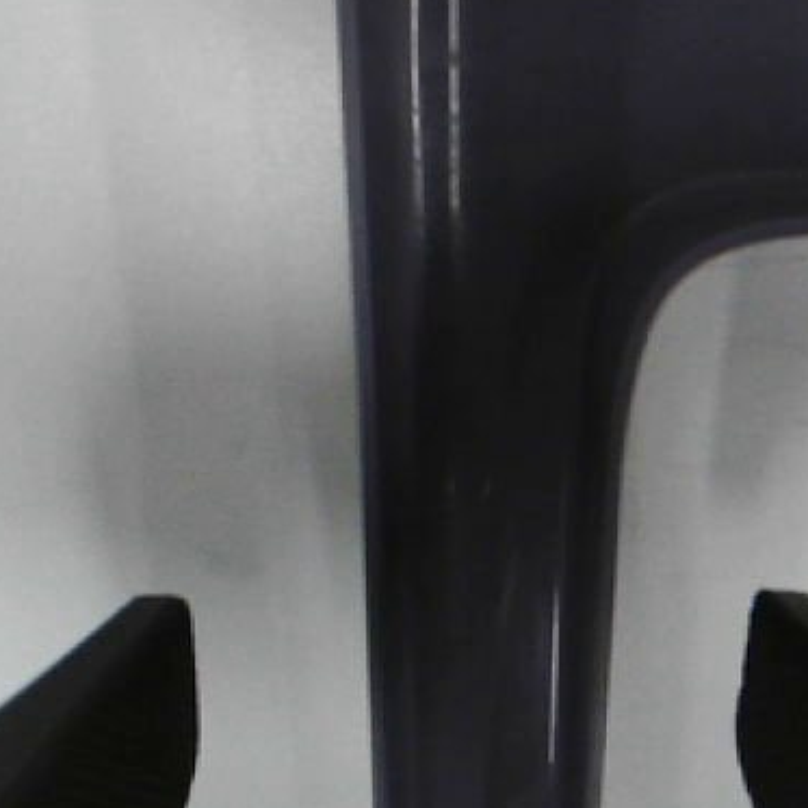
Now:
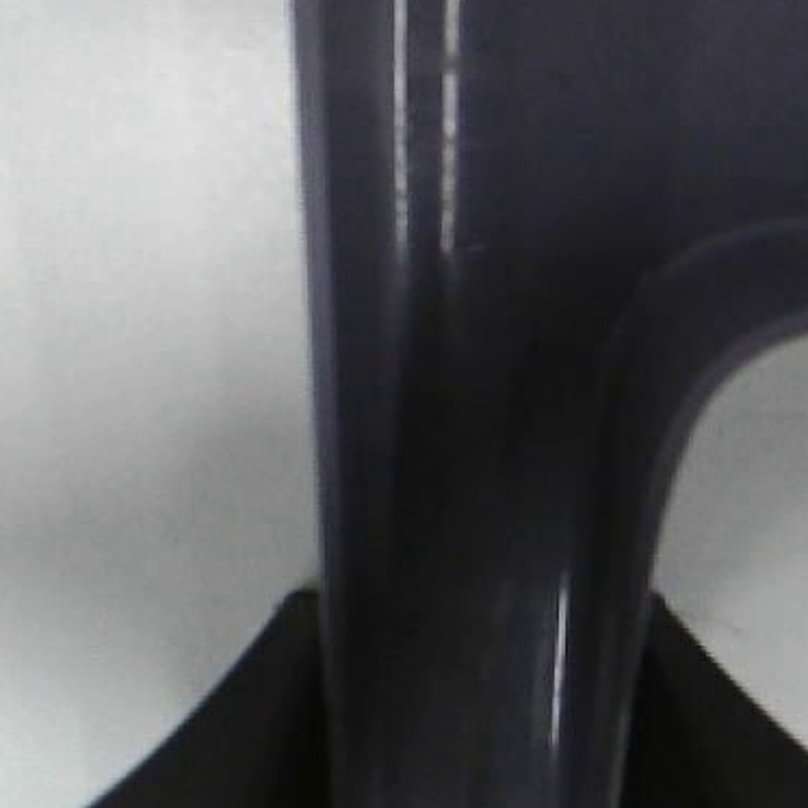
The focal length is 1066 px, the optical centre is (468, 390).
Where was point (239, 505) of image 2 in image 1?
[291, 420]
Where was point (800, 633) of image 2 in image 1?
[756, 526]
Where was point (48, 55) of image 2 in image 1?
[146, 47]
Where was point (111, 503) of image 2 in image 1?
[186, 419]
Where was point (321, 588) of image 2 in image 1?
[360, 488]
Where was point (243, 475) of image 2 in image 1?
[295, 394]
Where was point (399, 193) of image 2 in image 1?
[416, 160]
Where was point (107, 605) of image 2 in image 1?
[180, 507]
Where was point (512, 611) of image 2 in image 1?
[518, 505]
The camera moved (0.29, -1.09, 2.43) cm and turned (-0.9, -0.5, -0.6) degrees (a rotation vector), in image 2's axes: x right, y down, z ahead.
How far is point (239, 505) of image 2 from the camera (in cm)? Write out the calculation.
In image 1: (291, 420)
Lens distortion: small
Without the rotation = (291, 420) rotated by (0.9, 0.5, 0.6) degrees = (300, 401)
Shift in y = 401 - 505 = -104 px
Pixels from centre = 401 - 390 = 11 px
Depth = (focal length * move down - pixels from centre * move ahead) / shift = (1066 * (-1.09) - 11 * 2.43) / (-104) = (-1161.94 - 26.73) / (-104) = -1188.67 / (-104) = 11.4 cm
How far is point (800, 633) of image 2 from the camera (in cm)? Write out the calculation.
In image 1: (756, 526)
Lens distortion: small
Without the rotation = (756, 526) rotated by (0.9, 0.5, 0.6) degrees = (764, 512)
Shift in y = 512 - 633 = -121 px
Pixels from centre = 512 - 390 = 122 px
Depth = (focal length * move down - pixels from centre * move ahead) / shift = (1066 * (-1.09) - 122 * 2.43) / (-121) = (-1161.94 - 296.46) / (-121) = -1458.4 / (-121) = 12.1 cm
